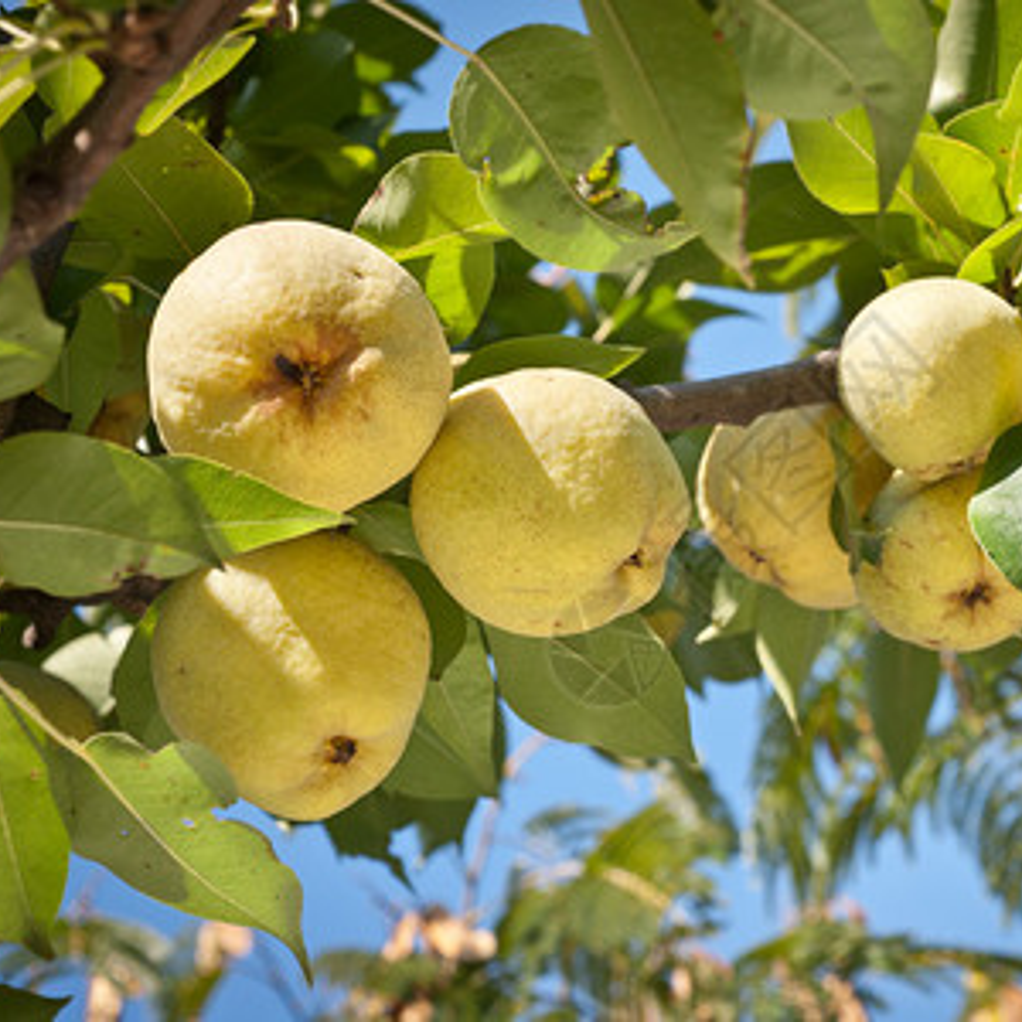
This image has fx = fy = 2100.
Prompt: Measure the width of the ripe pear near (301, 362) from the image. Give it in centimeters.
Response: 7.3

